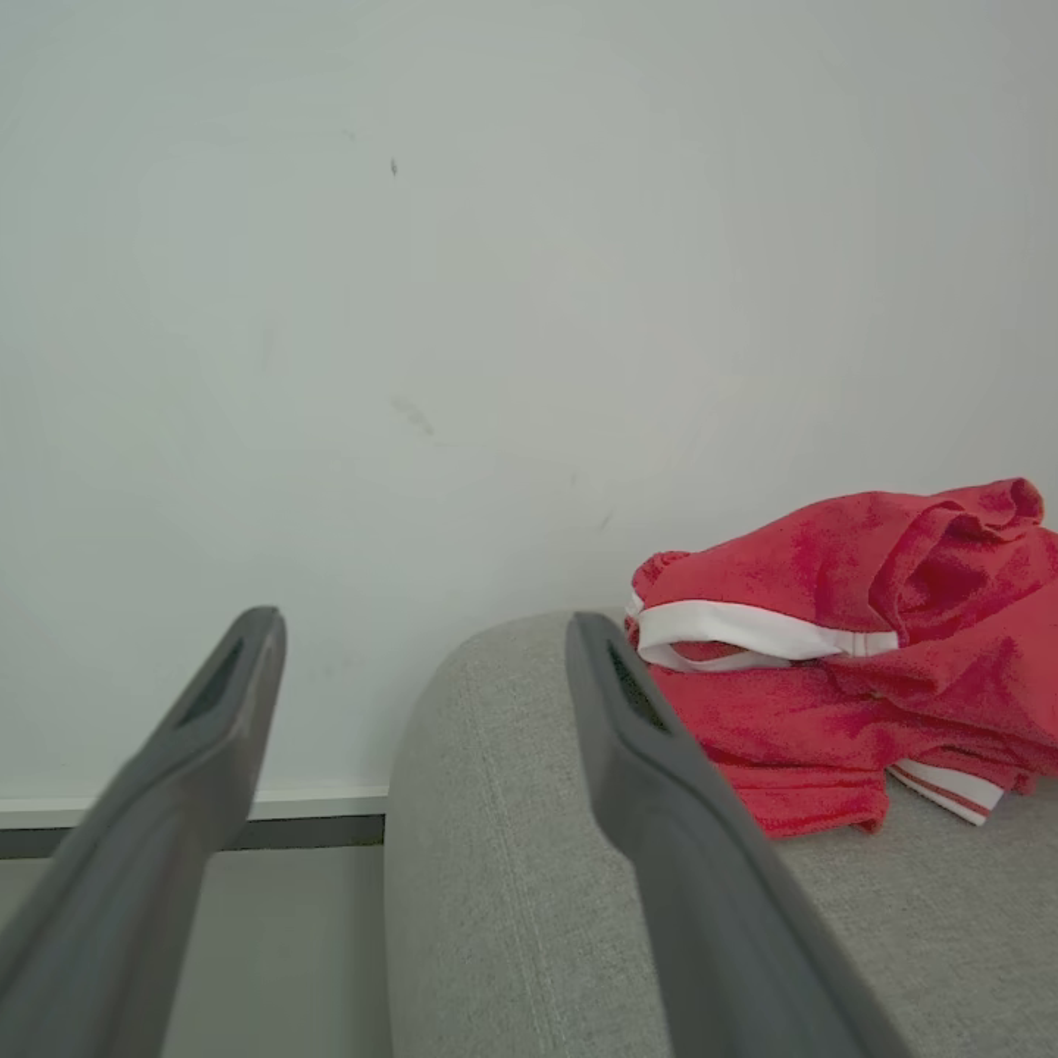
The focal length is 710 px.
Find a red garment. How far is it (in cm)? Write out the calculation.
Pixel: (889, 637)
Endpoints: (841, 499), (928, 795)
Size in the image = sqrt((928 - 841)^2 + (795 - 499)^2) = 309 px
True size ≈ 12.6 cm
Distance = focal length * true size / size in the image = 710 * 12.6 / 309 = 29.0 cm
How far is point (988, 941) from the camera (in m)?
0.232
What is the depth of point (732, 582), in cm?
30.6
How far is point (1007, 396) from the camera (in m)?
0.563
